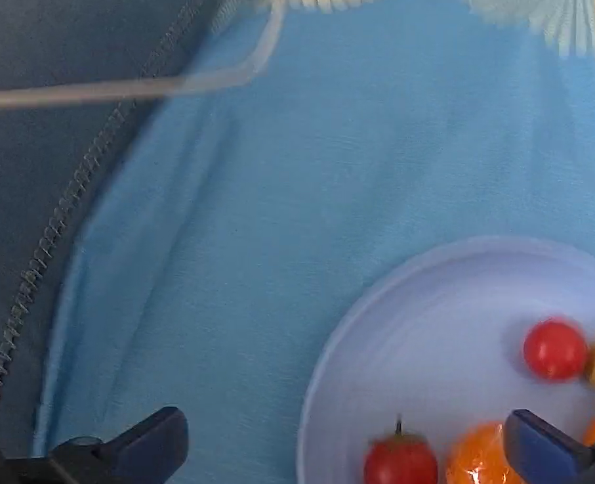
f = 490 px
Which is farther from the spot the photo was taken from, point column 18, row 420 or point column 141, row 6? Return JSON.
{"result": "point column 141, row 6"}
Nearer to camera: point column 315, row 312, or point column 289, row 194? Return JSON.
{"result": "point column 315, row 312"}
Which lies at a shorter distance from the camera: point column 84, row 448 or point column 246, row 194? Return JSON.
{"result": "point column 84, row 448"}
